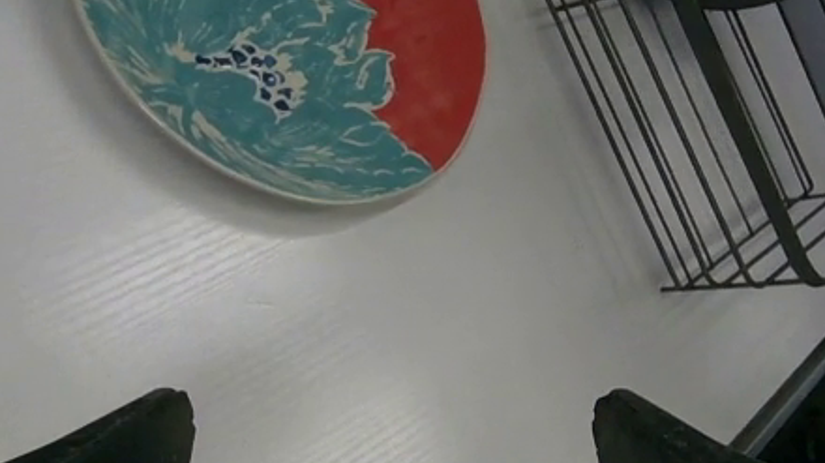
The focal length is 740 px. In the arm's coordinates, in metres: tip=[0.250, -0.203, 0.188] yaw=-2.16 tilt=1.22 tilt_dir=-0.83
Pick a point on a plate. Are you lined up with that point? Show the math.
Plate: pixel (280, 6)
Spot straight below the gripper: (172, 456)
Gap right in the image ≈ 0.031 m
Gap up in the image ≈ 0.213 m
Image right, in the arm's axes = (cos(yaw), sin(yaw)) = (cos(-2.16), sin(-2.16)) = (-0.556, -0.831)
Image up, in the arm's axes = (-sin(yaw), cos(yaw)) = (0.831, -0.556)
Move = gap right × image right + gap up × image up = 0.031 × (-0.556, -0.831) + 0.213 × (0.831, -0.556) = (0.160, -0.144) m
Goal = tip + move = (0.250, -0.203) + (0.160, -0.144) = (0.410, -0.347) m
Distance to move = √(0.160² + (-0.144)²) = 0.215 m
Lined up (within 0.02 m)? 0.215 ≥ 0.02, so no
